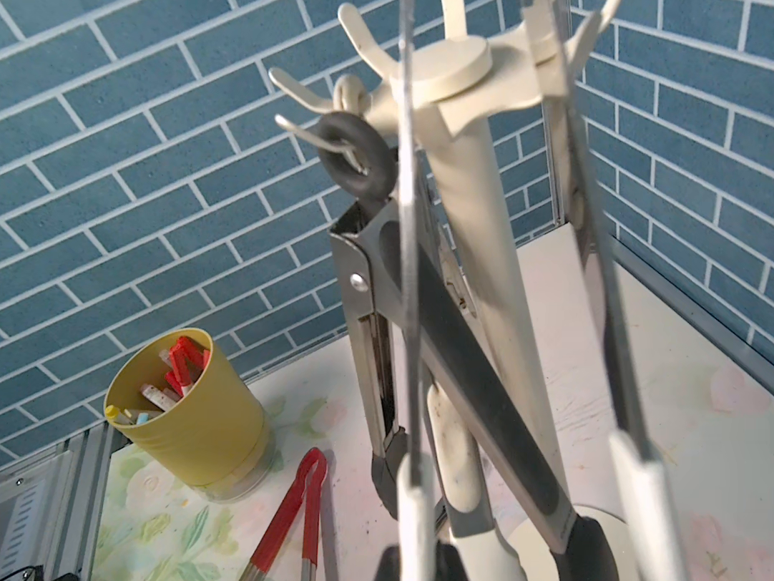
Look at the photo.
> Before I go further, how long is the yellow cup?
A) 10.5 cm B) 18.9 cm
B
